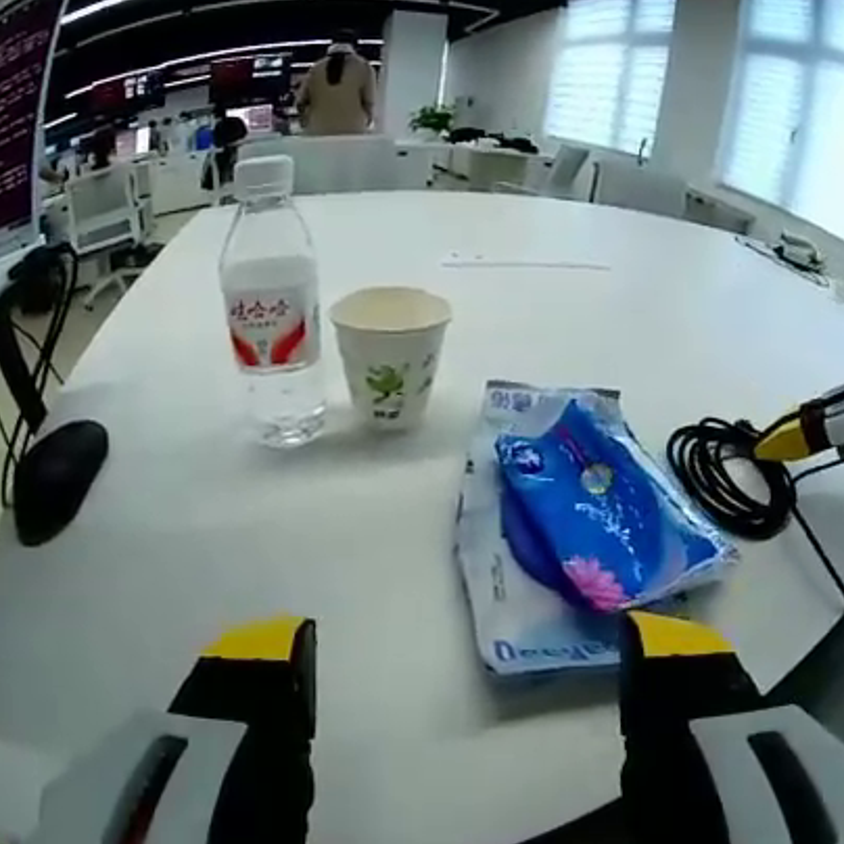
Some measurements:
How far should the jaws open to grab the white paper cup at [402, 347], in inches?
Probably around 2.2 in.
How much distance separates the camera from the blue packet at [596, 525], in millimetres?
Around 209 mm.
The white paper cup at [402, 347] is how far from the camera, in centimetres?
I'd say 24.3 cm.
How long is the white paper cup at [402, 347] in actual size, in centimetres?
close to 9.4 cm
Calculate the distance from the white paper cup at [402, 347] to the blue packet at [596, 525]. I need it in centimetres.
Roughly 14.1 cm in a straight line.
